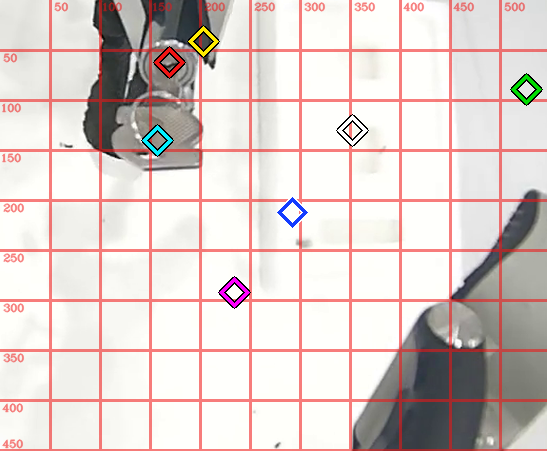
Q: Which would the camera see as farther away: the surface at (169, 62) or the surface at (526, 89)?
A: surface at (526, 89)
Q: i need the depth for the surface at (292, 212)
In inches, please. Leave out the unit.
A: 19.2
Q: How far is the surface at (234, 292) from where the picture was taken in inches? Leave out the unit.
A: 20.0
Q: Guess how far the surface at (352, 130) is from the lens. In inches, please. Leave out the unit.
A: 20.4
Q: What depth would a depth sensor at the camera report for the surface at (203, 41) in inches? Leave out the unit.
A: 6.7
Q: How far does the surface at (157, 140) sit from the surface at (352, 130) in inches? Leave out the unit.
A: 14.6
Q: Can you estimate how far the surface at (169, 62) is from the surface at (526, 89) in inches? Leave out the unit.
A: 58.7
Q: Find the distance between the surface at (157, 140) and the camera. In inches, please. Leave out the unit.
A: 6.8
